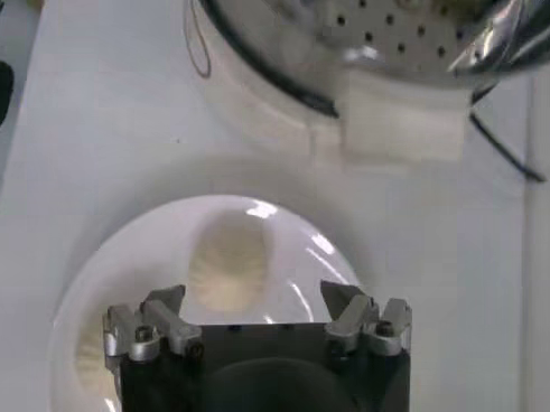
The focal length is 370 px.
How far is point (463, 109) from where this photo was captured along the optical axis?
0.756 ft

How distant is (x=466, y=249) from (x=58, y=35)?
0.521 metres

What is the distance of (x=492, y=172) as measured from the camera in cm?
48.6

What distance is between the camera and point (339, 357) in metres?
0.152

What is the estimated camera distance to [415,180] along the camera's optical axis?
0.457 meters

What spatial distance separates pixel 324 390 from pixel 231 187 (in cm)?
28.9

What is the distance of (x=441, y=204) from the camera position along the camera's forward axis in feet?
1.515

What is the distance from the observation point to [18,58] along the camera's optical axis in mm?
813

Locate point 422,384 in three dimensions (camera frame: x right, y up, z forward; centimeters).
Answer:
(16.6, -20.1, 42.4)

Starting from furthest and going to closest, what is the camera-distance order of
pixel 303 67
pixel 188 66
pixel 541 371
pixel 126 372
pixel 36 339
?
pixel 541 371 → pixel 188 66 → pixel 36 339 → pixel 303 67 → pixel 126 372

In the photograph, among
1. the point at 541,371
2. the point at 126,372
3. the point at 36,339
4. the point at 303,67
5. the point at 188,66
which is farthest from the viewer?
the point at 541,371

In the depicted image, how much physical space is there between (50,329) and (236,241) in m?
0.198

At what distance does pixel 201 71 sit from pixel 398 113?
0.837ft

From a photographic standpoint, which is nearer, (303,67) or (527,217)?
(303,67)

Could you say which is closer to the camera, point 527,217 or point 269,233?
point 269,233

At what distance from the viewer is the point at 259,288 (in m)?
0.384

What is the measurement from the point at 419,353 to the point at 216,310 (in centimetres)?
23.8

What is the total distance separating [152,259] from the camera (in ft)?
1.160

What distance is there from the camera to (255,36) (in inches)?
9.90

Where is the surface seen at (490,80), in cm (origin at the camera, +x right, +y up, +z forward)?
(12.5, 7.4, 22.7)

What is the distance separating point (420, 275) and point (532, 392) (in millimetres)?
196

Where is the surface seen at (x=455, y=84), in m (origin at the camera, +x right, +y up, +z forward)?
(0.102, 0.069, 0.218)

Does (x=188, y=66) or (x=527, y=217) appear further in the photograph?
(x=527, y=217)
